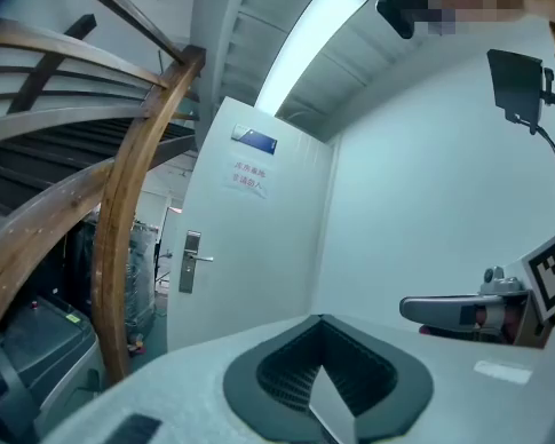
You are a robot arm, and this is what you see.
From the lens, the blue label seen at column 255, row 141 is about 42 in away.
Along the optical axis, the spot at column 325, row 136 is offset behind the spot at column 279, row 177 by 14 in.
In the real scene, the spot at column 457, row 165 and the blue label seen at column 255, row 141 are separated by 43 in, point to point.
